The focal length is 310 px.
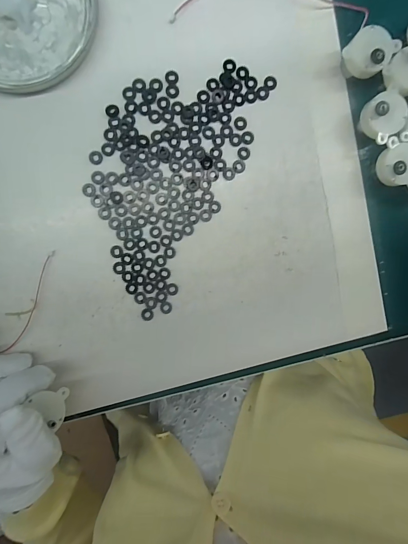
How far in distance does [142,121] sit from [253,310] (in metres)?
0.18

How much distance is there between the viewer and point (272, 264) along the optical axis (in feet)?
0.89

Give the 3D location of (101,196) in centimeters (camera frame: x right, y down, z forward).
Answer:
(-8.3, -6.1, 25.2)

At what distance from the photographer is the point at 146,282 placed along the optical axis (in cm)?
26.4

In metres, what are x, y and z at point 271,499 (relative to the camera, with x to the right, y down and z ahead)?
(0.044, 0.149, 0.205)

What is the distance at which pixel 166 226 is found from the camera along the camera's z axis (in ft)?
0.86

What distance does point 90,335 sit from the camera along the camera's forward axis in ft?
0.86

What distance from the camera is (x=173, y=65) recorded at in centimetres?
24.7

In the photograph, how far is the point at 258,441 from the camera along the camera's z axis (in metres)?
0.24

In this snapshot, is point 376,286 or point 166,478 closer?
point 166,478

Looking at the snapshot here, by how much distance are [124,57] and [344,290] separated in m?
0.27

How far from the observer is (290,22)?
248 millimetres

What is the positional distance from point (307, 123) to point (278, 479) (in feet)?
0.90

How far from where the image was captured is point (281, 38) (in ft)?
0.82

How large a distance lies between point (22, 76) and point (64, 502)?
0.36 m

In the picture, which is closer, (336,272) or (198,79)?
(198,79)

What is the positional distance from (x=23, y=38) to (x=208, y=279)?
0.23 metres

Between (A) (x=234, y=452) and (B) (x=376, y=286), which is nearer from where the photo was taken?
(A) (x=234, y=452)

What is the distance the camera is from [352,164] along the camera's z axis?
10.58 inches

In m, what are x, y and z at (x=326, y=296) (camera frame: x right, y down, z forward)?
(0.110, 0.022, 0.280)

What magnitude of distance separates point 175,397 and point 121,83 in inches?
11.52
